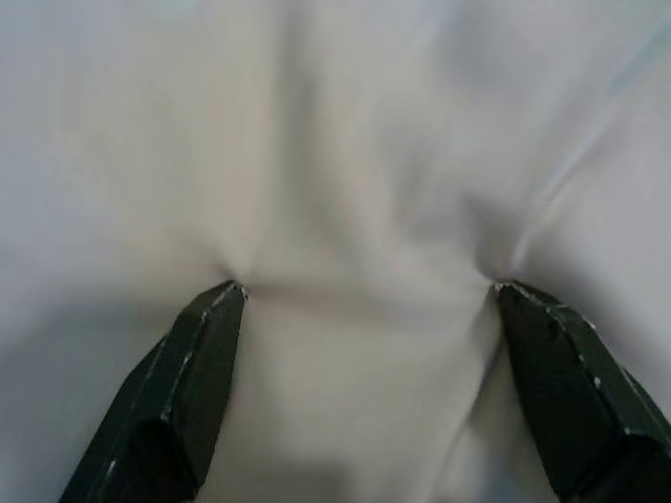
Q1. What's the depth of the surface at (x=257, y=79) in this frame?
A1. 10.4 cm

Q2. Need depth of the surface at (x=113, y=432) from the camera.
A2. 6.6 cm

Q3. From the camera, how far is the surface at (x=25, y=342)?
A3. 9.6 cm

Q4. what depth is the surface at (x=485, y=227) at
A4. 10.4 cm

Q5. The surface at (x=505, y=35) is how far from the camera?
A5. 10.7 cm

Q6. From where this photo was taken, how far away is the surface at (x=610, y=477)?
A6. 7.2 cm

